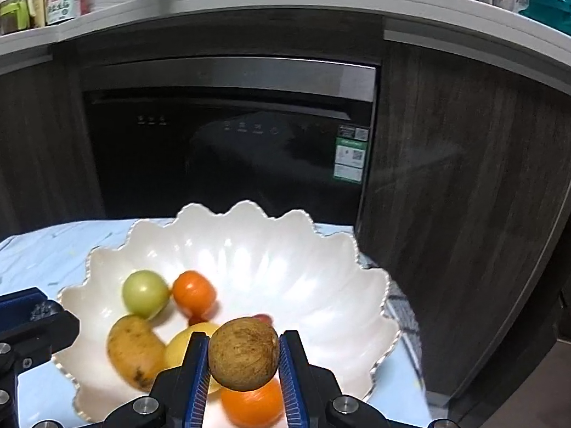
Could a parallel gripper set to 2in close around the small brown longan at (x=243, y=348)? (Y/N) Y
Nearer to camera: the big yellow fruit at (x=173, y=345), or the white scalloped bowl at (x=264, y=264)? big yellow fruit
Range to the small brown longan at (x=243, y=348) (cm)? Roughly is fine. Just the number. 11
